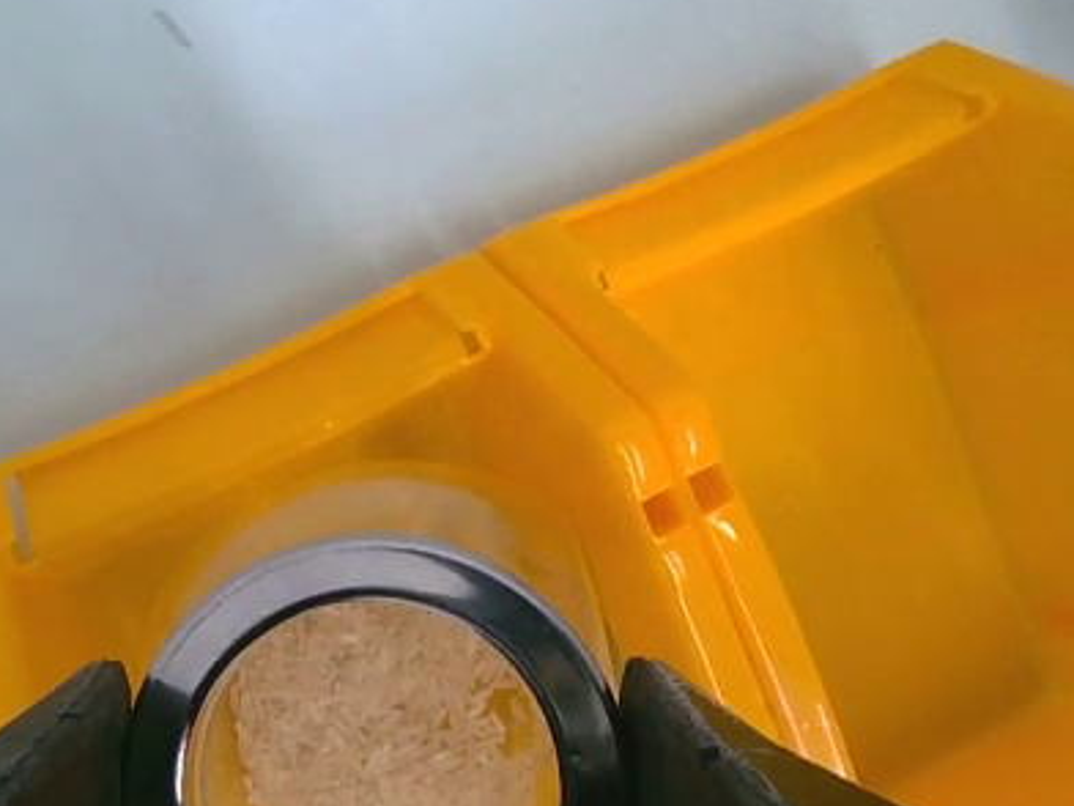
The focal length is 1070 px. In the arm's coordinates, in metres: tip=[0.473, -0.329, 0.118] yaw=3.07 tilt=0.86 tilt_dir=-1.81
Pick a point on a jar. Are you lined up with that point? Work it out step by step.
Jar: at (373, 799)
Where the gripper would land if it went straight down: (379, 686)
Error right in the picture ≈ -0.005 m
Error up in the picture ≈ -0.009 m
Picture right, in the arm's axes = (cos(yaw), sin(yaw)) = (cos(3.07), sin(3.07)) = (-0.997, 0.072)
Picture up, in the arm's axes = (-sin(yaw), cos(yaw)) = (-0.072, -0.997)
Move = error right · picture right + error up · picture up = -0.005 · (-0.997, 0.072) + (-0.009) · (-0.072, -0.997) = (0.006, 0.009) m
Goal = tip + move = (0.473, -0.329) + (0.006, 0.009) = (0.479, -0.320) m
Distance to move = √(0.006² + 0.009²) = 0.011 m
Lined up (within 0.02 m)? 0.011 < 0.02, so yes
